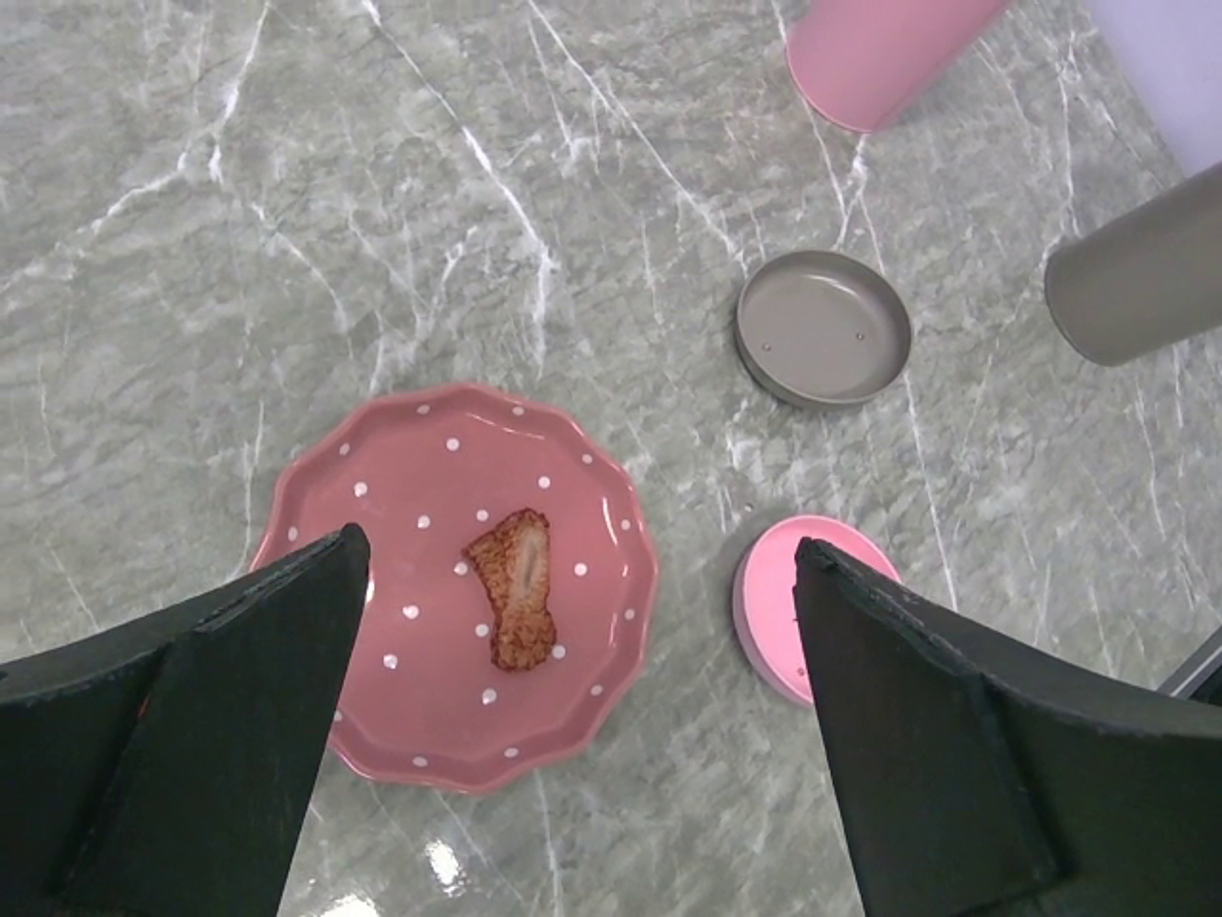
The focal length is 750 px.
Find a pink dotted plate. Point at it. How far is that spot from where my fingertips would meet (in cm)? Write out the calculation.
Where the fingertips would meet: at (578, 552), depth ≈ 14.9 cm
Pink dotted plate: at (430, 467), depth ≈ 38.3 cm
Ahead = object depth − fingertip depth = 38.3 − 14.9 = 23.4 cm
Right of the fingertips ≈ -8.5 cm
Down from the fingertips ≈ -1.6 cm
Distance = √(ahead² + right² + down²) = √(23.4² + (-8.5)² + (-1.6)²) = 24.9 cm
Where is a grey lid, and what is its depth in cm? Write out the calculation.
Pixel: (821, 323)
Opposite edges: (823, 253), (823, 405)
Span in pixels = 405 − 253 = 152 px
True span ≈ 10.2 cm
Depth = focal length × true span ÷ span in pixels = 750 × 10.2 ÷ 152 = 50.3 cm
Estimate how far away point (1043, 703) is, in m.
0.07
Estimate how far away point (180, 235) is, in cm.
37.8
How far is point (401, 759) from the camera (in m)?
0.34
